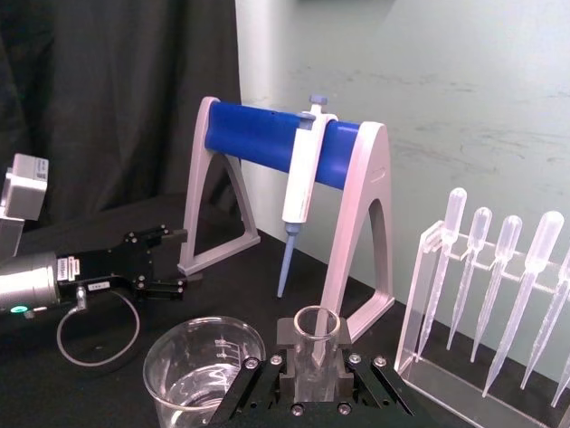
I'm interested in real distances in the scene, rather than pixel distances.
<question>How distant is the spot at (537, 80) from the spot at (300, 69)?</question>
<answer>52.4 centimeters</answer>
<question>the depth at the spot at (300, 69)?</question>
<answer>90.8 centimeters</answer>
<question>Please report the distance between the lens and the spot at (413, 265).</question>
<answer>86.6 centimeters</answer>
